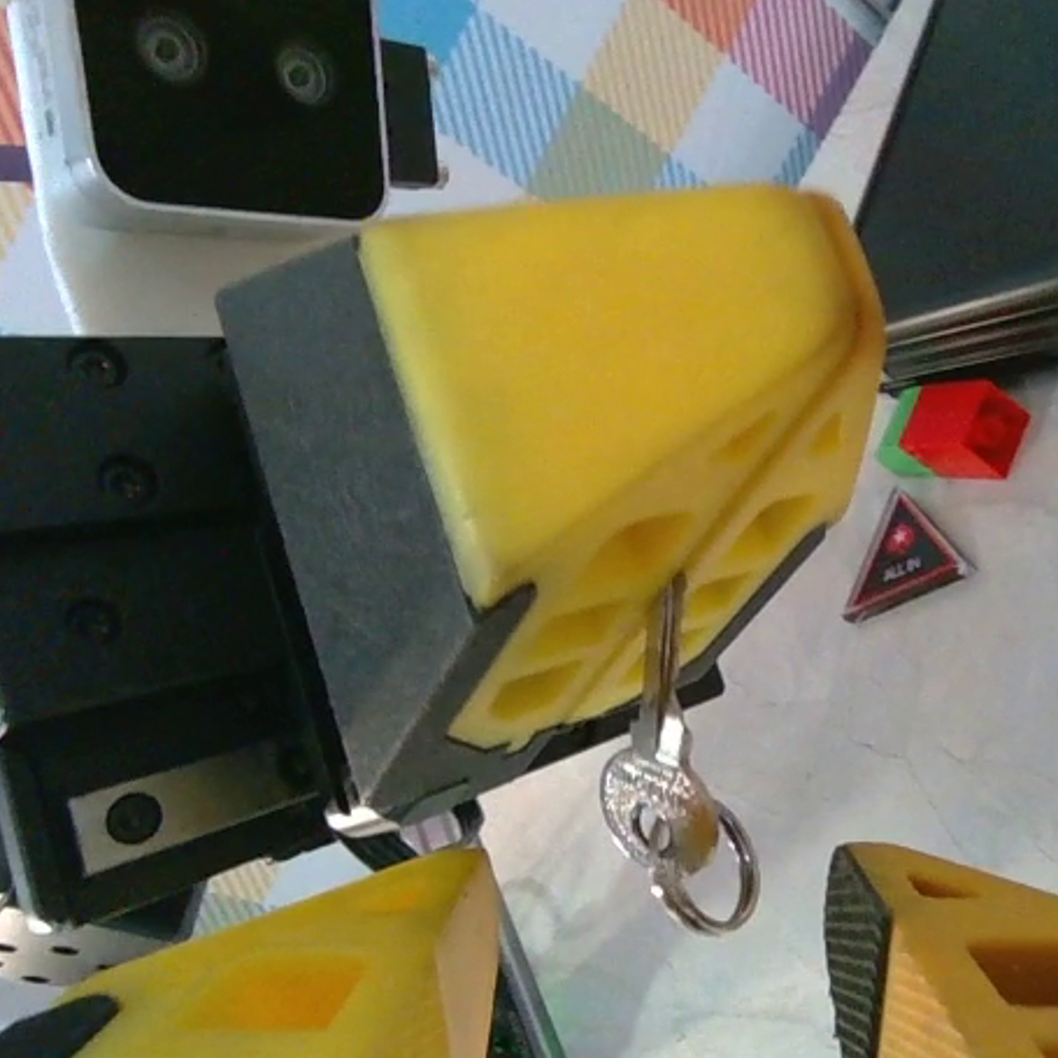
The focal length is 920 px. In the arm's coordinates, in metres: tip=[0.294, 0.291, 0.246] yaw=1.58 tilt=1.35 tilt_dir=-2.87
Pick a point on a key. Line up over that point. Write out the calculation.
Key: pixel (663, 689)
Going straight down, the gripper lands: right of the picture
Offset right in the picture ≈ 0.007 m, after correcting for the viewing angle (in raw pixels, the point is left of the landing spot)
Offset up in the picture ≈ 0.019 m
Picture right, in the arm's axes = (cos(yaw), sin(yaw)) = (cos(1.58), sin(1.58)) = (-0.009, 1.000)
Picture up, in the arm's axes = (-sin(yaw), cos(yaw)) = (-1.000, -0.009)
Move = offset right × picture right + offset up × picture up = 0.007 × (-0.009, 1.000) + 0.019 × (-1.000, -0.009) = (-0.019, 0.007) m
New position = tip + move = (0.294, 0.291) + (-0.019, 0.007) = (0.275, 0.298) m
Length of the move = √((-0.019)² + 0.007²) = 0.02025 m
Lined up to begin with (within 0.02 m)? 0.02025 ≥ 0.02, so no
